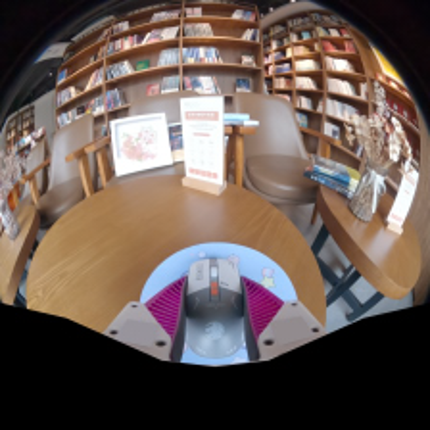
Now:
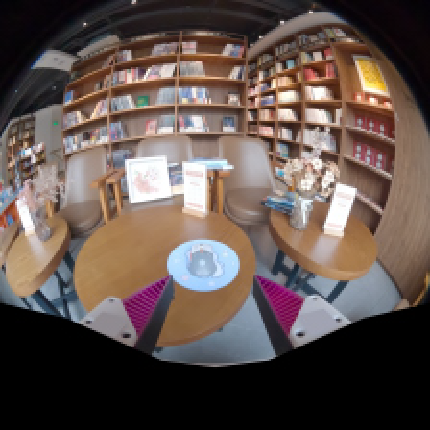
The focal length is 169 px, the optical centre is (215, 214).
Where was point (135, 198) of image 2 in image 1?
[123, 168]
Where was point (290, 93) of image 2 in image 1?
[309, 61]
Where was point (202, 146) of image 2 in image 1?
hidden
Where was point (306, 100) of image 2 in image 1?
[327, 70]
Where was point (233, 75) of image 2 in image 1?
[246, 36]
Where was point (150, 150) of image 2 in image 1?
[146, 108]
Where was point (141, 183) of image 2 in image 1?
[131, 148]
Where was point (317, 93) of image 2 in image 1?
[338, 64]
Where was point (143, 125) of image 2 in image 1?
[143, 91]
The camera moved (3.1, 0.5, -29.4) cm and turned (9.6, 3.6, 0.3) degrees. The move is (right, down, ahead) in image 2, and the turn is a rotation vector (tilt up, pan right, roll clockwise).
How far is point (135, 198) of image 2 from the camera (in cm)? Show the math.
Match in image 1: (123, 168)
Lens distortion: too large to triangulate
Estimated depth ≈ 97.0 cm
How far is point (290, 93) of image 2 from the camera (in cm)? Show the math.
Match in image 1: (309, 61)
Lens distortion: too large to triangulate
Estimated depth ≈ 201.6 cm
